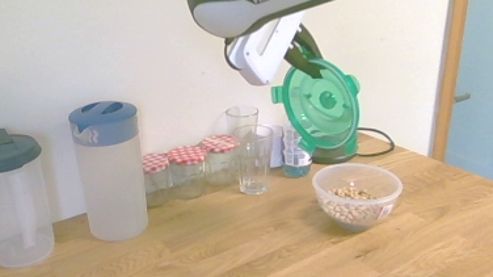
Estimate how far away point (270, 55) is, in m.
0.777
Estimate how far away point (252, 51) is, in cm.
75.6
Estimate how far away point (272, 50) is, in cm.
77.7
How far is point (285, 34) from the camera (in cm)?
78.7
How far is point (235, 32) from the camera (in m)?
0.614
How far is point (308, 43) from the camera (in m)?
0.829
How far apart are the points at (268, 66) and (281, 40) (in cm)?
4.7
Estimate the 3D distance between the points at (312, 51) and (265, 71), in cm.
11.4
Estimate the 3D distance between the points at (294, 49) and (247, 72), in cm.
9.7
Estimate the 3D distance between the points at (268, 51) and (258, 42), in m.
0.021
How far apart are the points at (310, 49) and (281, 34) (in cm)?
7.6
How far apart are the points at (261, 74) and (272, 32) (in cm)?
6.4
